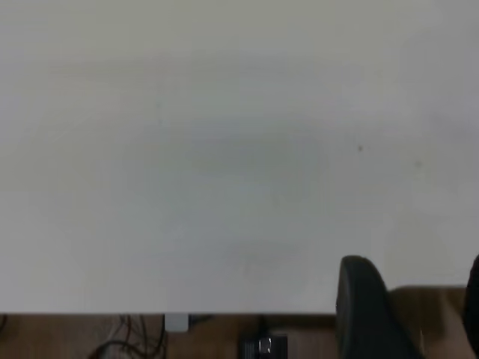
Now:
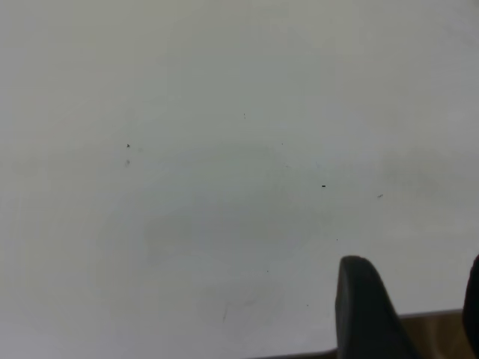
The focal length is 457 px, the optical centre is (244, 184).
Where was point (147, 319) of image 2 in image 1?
[179, 277]
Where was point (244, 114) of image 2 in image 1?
[292, 67]
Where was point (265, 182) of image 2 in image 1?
[308, 144]
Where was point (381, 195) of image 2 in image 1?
[433, 168]
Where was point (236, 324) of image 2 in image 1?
[266, 290]
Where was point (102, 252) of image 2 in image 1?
[136, 205]
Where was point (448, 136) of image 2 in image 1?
out of view
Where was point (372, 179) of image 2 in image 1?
[425, 149]
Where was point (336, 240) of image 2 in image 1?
[378, 213]
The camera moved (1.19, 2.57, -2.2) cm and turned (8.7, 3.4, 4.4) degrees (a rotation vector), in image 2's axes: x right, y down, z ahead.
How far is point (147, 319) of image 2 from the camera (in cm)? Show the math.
Same point in image 1: (179, 277)
Lens distortion: small
With the camera's turn undone = (179, 277) rotated by (-8.7, -3.4, -4.4) degrees = (158, 360)
Shift in y = 360 − 319 = 41 px
Pixels from centre = 360 − 184 = 176 px
Depth = (focal length × move down − pixels from centre × move ahead) / shift = (457 × 2.57 − 176 × (-2.2)) / 41 = (1174.49 − (-387.2)) / 41 = 1561.69 / 41 = 38.1 cm
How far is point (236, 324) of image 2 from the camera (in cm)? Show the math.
Same point in image 1: (266, 290)
Lens distortion: small
With the camera's turn undone = (266, 290) rotated by (-8.7, -3.4, -4.4) degrees = (250, 365)
Shift in y = 365 − 324 = 41 px
Pixels from centre = 365 − 184 = 181 px
Depth = (focal length × move down − pixels from centre × move ahead) / shift = (457 × 2.57 − 181 × (-2.2)) / 41 = (1174.49 − (-398.2)) / 41 = 1572.69 / 41 = 38.4 cm
